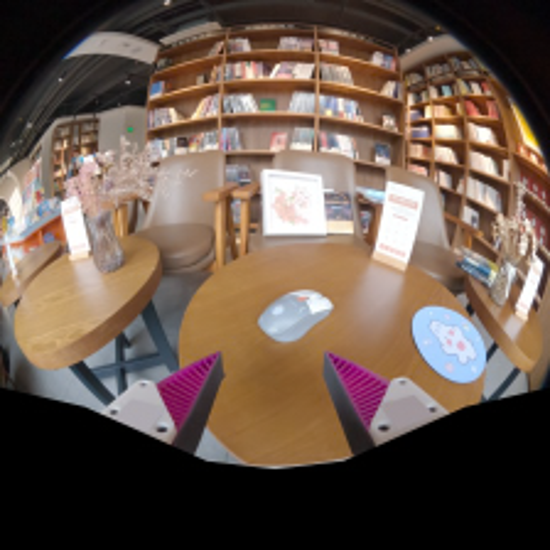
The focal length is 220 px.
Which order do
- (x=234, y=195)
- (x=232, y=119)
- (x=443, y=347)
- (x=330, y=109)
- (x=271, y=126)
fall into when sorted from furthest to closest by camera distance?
(x=271, y=126) > (x=232, y=119) > (x=330, y=109) > (x=234, y=195) > (x=443, y=347)

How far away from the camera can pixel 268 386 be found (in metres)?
0.233

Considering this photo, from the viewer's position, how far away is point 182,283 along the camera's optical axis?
53.72 inches

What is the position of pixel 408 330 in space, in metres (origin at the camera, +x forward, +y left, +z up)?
(0.314, -0.234, -0.098)

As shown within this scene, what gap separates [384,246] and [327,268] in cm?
19.0

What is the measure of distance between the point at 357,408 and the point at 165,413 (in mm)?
87

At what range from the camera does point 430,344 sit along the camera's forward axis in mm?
278

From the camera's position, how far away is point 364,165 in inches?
73.28

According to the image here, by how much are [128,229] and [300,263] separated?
1.115m

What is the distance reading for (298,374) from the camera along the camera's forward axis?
25.1 cm

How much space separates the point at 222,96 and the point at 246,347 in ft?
6.725

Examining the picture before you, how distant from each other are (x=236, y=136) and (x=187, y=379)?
2045 mm

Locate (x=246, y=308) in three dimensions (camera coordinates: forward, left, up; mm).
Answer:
(360, 48, -58)

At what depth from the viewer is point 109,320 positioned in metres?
0.296

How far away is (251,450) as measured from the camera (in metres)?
0.159

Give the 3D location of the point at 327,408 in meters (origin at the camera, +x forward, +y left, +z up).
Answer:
(0.206, -0.060, -0.155)

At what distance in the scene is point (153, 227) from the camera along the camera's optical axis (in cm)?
103.6

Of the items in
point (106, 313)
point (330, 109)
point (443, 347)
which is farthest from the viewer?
point (330, 109)

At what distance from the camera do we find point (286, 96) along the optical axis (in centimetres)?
156.6

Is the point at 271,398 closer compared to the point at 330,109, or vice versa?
the point at 271,398

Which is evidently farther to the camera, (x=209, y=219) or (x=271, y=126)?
(x=271, y=126)

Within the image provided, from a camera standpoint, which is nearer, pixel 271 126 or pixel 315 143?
pixel 315 143

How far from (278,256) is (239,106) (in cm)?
174.6
